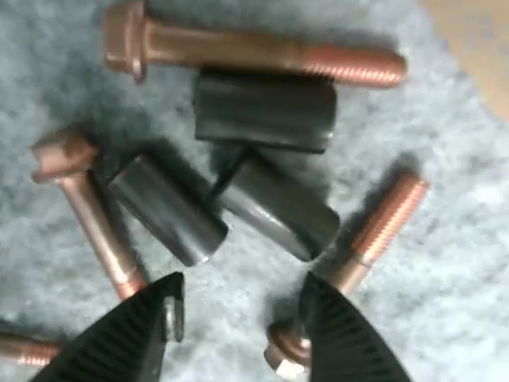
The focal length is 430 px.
End to end, the sleeve located at [167, 208] spans about 3 centimetres.
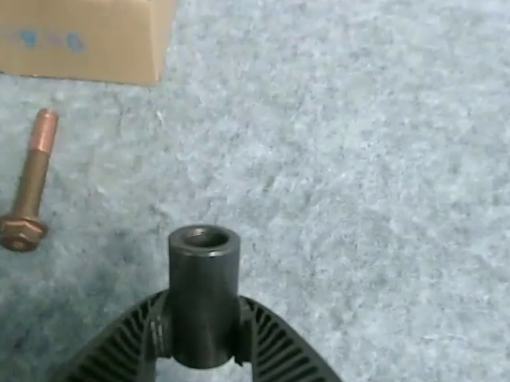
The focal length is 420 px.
End to end, the black cylindrical sleeve located at [202, 280] spans about 4 centimetres.
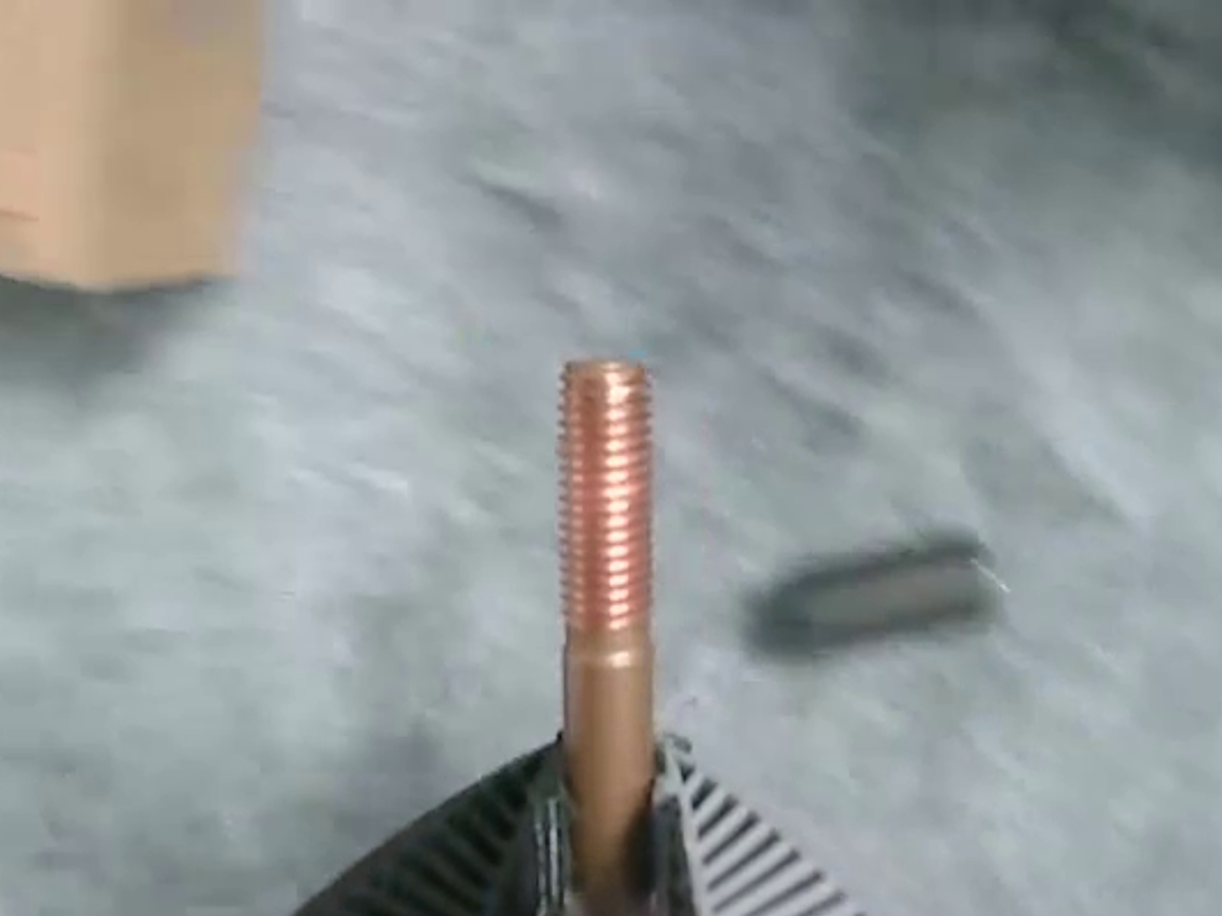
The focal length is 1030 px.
End to end, the spare sleeve located at [871, 592] spans about 5 centimetres.
